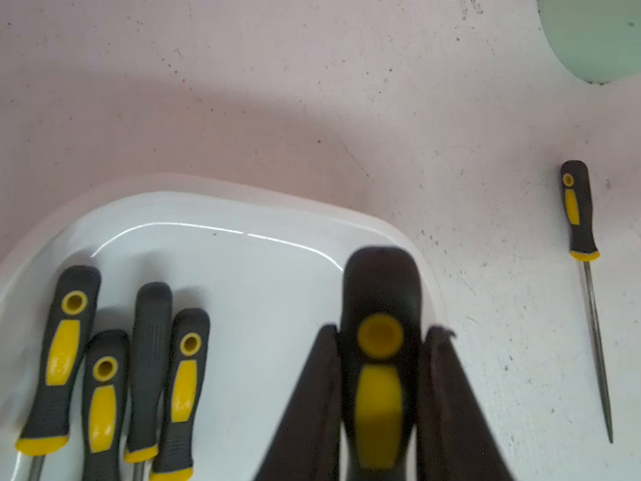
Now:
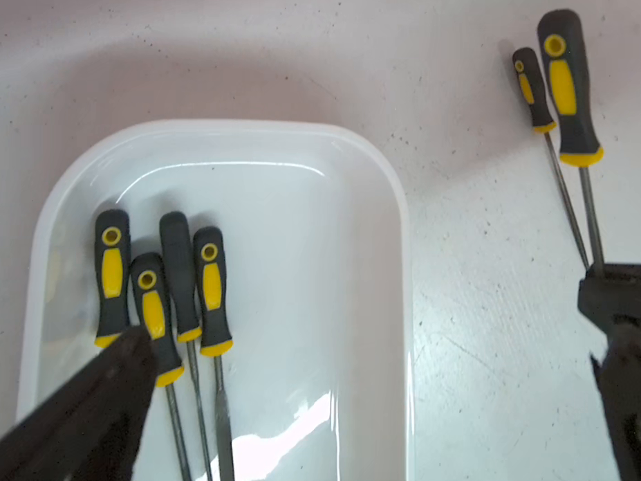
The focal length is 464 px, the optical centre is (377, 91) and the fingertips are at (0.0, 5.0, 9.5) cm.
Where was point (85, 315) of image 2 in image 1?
[13, 403]
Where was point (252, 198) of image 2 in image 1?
[256, 280]
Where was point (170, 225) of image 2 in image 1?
[151, 301]
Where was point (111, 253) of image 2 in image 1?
[69, 326]
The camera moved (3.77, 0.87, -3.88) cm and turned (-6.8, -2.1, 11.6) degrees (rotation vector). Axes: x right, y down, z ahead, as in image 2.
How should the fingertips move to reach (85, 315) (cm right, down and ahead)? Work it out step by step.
In image 1: (13, 403)
Lens distortion: small
Corrected for the turn = (13, 403) rotated by (6.8, 2.1, -11.6) degrees = (122, 380)
Shift in y = 380 - 315 = 65 px
Pixels from centre = 380 - 91 = 289 px
Depth = (focal length * move down - pixels from centre * move ahead) / shift = (464 * 0.87 - 289 * (-3.88)) / 65 = (403.68 - (-1121.32)) / 65 = 1525 / 65 = 23.5 cm
Right of the camera ~ -14.9 cm
Down from the camera ~ 10.6 cm
Offset = (right, down, depth) - fingertips = (-14.9, 10.6, 23.5) - (0.0, 5.0, 9.5) = (-14.9, 5.6, 14.0) cm
Would the fingertips close on that exact spot? no
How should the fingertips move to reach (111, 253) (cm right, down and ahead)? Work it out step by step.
In image 1: (69, 326)
Lens distortion: small
Corrected for the turn = (69, 326) rotated by (6.8, 2.1, -11.6) degrees = (153, 307)
Shift in y = 307 - 253 = 54 px
Pixels from centre = 307 - 91 = 216 px
Depth = (focal length * move down - pixels from centre * move ahead) / shift = (464 * 0.87 - 216 * (-3.88)) / 54 = (403.68 - (-838.08)) / 54 = 1241.76 / 54 = 23.0 cm
Right of the camera ~ -13.2 cm
Down from the camera ~ 7.6 cm
Offset = (right, down, depth) - fingertips = (-13.2, 7.6, 23.0) - (0.0, 5.0, 9.5) = (-13.2, 2.6, 13.5) cm
Would the fingertips close on that exact spot? no
